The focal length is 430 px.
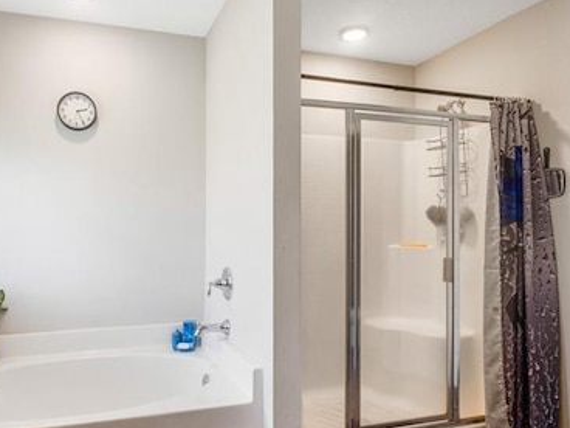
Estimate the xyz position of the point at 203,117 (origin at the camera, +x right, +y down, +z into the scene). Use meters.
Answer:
(-0.55, -0.63, 2.76)

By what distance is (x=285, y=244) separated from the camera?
174 cm

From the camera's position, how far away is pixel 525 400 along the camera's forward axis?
241cm

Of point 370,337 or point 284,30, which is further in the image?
point 370,337

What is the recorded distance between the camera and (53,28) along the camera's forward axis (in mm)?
2422

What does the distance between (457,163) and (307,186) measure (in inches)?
36.2

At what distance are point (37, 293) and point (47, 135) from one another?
0.94 meters

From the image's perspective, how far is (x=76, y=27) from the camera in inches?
97.4

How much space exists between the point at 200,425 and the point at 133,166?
62.7 inches

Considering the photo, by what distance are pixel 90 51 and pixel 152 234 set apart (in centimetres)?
117

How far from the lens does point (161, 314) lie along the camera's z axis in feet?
8.60

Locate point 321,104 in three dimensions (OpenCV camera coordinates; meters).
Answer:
(0.17, -0.54, 2.19)

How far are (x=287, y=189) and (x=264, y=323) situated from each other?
0.57m

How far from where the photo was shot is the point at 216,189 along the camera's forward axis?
8.27 ft

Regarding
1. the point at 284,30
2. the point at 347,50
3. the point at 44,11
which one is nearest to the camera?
the point at 284,30

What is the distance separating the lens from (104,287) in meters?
2.49

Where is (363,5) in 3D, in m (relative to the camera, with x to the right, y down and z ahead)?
(0.43, -1.19, 2.54)

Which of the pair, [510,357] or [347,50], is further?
[347,50]

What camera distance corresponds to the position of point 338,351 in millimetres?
2312

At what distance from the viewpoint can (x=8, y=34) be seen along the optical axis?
2332 millimetres

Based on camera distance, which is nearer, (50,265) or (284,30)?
(284,30)

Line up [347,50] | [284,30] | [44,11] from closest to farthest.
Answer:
[284,30], [44,11], [347,50]

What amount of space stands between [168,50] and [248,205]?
135 centimetres
